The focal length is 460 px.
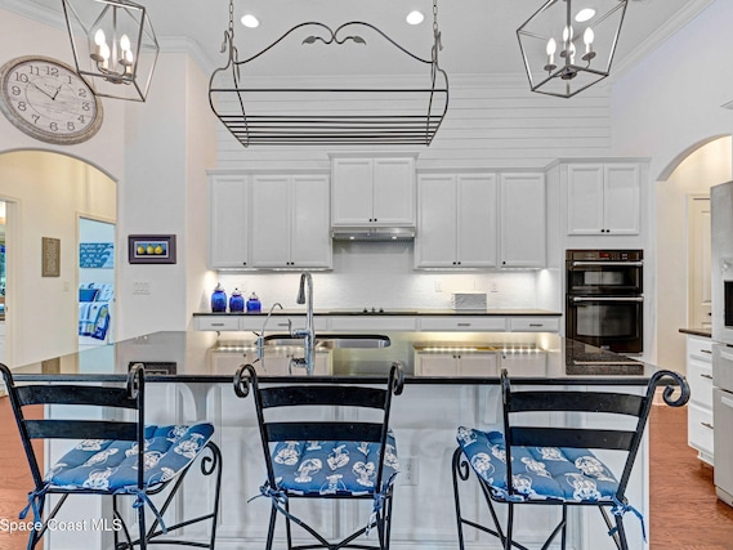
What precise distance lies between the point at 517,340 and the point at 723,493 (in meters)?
1.44

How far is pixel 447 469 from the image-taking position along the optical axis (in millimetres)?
2003

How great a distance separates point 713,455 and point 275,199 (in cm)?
416

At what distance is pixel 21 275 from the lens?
4.85m

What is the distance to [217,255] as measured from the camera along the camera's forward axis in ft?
15.9

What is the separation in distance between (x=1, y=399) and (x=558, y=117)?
6.55 metres

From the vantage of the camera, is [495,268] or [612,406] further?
[495,268]

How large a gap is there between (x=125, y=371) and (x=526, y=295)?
433 cm

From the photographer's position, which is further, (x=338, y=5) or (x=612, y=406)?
(x=338, y=5)

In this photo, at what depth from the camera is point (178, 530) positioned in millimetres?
2036

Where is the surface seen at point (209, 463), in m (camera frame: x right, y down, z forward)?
(-0.71, 0.85, 2.04)

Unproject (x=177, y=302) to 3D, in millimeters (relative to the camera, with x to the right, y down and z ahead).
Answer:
(-1814, 259, 4335)

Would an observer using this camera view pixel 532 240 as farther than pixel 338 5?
Yes

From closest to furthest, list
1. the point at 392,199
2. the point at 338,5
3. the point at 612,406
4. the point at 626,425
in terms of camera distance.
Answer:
1. the point at 612,406
2. the point at 626,425
3. the point at 338,5
4. the point at 392,199

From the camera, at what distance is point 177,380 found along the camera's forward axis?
1614mm

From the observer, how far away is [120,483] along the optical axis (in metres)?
1.40

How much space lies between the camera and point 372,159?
4.69 metres

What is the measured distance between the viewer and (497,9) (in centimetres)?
379

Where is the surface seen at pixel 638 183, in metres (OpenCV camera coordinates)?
(2.61, -0.88, 4.43)

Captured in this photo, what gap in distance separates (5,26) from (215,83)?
2.06 m

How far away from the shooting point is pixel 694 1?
3.66 meters

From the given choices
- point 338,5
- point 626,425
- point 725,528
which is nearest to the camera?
point 626,425

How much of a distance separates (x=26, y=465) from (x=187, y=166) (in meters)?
2.71
